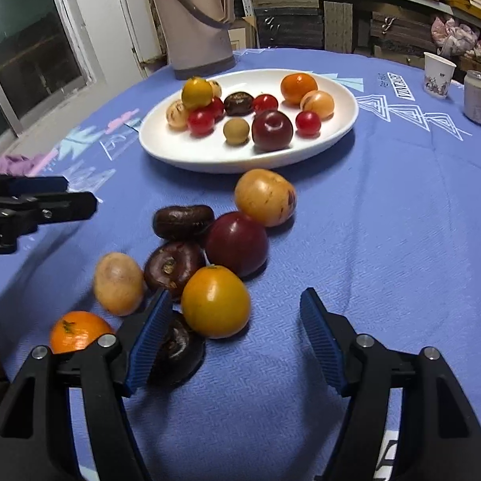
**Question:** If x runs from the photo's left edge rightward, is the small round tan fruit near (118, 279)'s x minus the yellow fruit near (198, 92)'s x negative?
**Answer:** yes

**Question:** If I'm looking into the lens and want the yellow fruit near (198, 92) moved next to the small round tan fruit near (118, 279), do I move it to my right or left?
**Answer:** right

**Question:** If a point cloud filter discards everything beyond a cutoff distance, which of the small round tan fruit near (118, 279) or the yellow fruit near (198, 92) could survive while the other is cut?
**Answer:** the small round tan fruit

